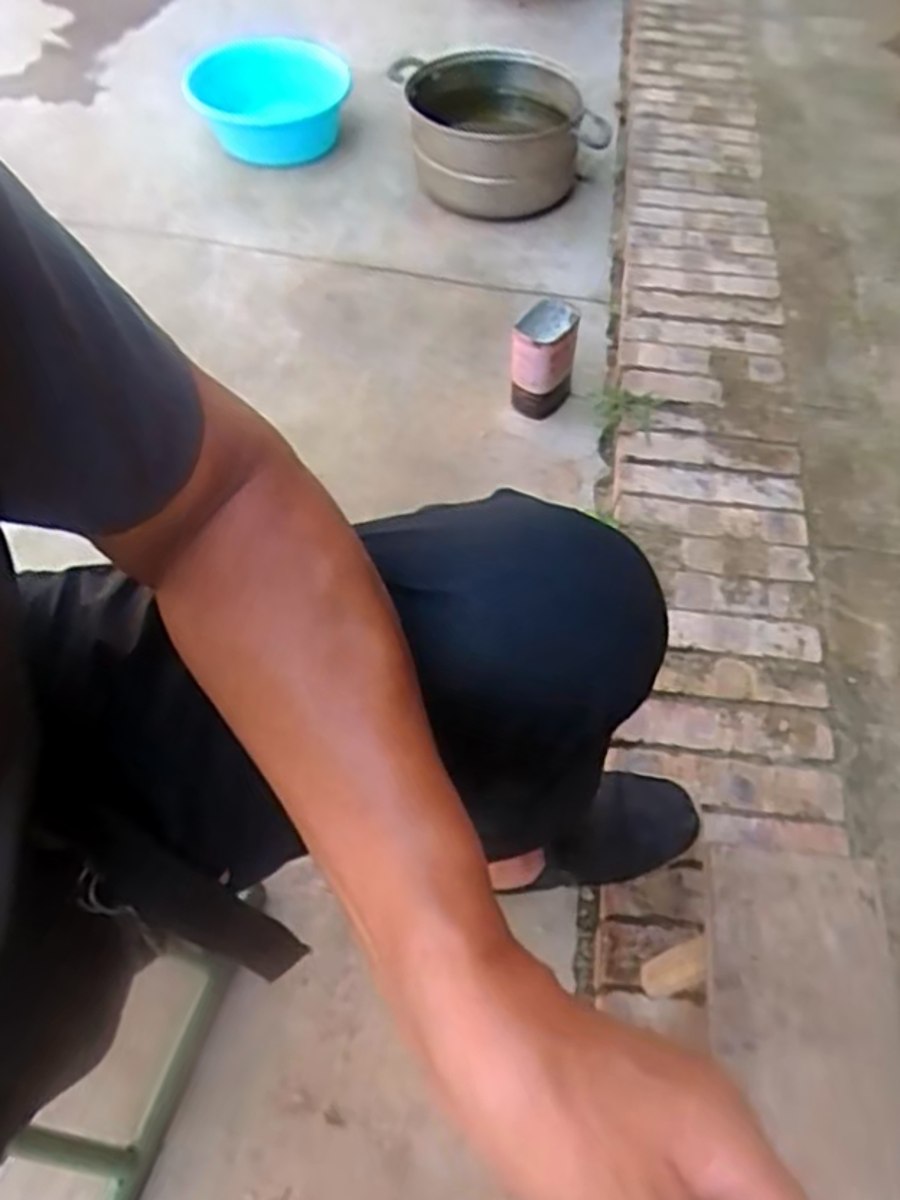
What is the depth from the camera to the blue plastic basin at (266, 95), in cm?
147.1
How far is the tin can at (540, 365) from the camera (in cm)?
110.9
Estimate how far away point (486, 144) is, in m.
1.312
